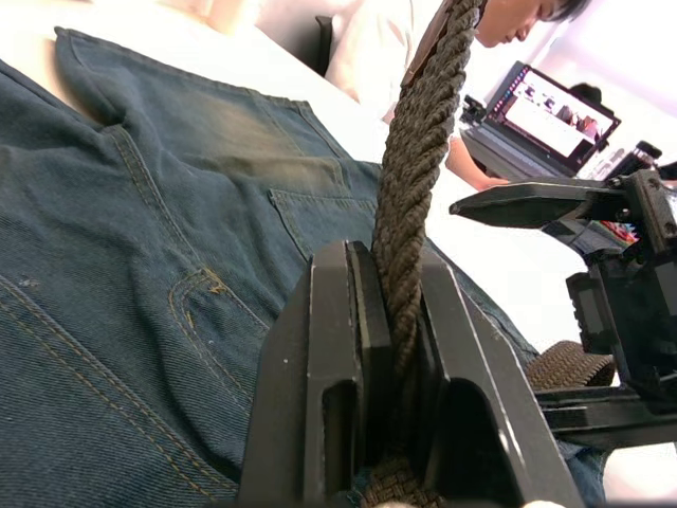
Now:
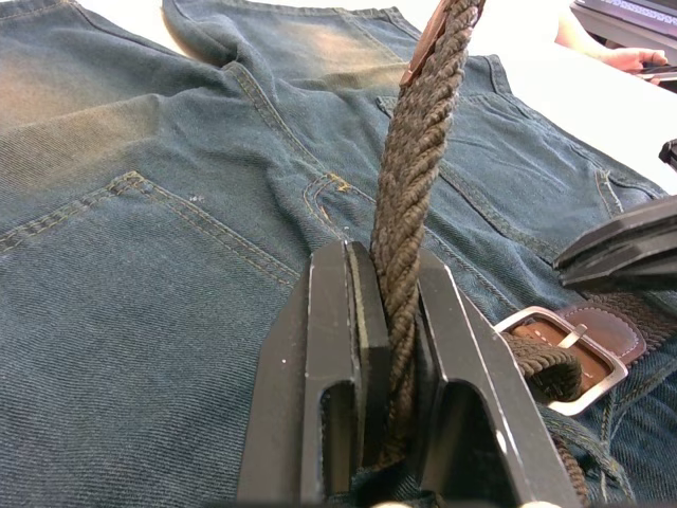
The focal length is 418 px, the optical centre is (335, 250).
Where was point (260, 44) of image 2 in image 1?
[159, 109]
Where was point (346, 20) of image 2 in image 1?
[257, 103]
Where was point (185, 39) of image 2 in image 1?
[71, 86]
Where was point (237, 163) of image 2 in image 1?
[95, 244]
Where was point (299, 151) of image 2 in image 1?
[175, 238]
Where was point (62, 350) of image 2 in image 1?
out of view
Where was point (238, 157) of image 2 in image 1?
[98, 236]
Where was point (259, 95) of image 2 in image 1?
[140, 168]
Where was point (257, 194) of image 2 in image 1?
[111, 285]
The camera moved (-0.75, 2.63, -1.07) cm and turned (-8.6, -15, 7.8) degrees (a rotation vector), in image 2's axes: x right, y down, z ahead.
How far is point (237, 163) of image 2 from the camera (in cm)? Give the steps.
Same point in image 1: (95, 244)
Lens distortion: small
Corrected for the turn = (95, 244) rotated by (8.6, 15, -7.8) degrees = (220, 207)
Disparity in y = 207 - 163 = 44 px
Pixels from centre = 207 - 250 = -43 px
Depth = (focal length * move down - pixels from centre * move ahead) / disparity = (418 * 2.63 - (-43) * (-1.07)) / 44 = (1099.34 - 46.01) / 44 = 1053.33 / 44 = 23.9 cm
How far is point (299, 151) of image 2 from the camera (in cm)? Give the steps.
Same point in image 1: (175, 238)
Lens distortion: small
Corrected for the turn = (175, 238) rotated by (8.6, 15, -7.8) degrees = (286, 191)
Disparity in y = 191 - 151 = 40 px
Pixels from centre = 191 - 250 = -59 px
Depth = (focal length * move down - pixels from centre * move ahead) / disparity = (418 * 2.63 - (-59) * (-1.07)) / 40 = (1099.34 - 63.13) / 40 = 1036.21 / 40 = 25.9 cm
